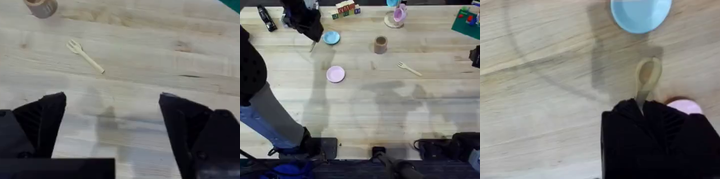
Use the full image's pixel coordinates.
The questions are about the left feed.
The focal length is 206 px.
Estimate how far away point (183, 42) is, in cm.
50.4
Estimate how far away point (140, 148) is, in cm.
46.4
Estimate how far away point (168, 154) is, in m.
0.46
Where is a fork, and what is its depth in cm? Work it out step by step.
Position in the image: (85, 55)
Opposite edges: (68, 42), (104, 70)
Apparent size = sqrt((104 - 68)^2 + (70 - 42)^2) = 46 px
True size: about 11.1 cm
Depth = focal length * true size / apparent size = 206 * 11.1 / 46 = 49.7 cm
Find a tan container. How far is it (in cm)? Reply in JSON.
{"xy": [39, 0], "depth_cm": 49.3}
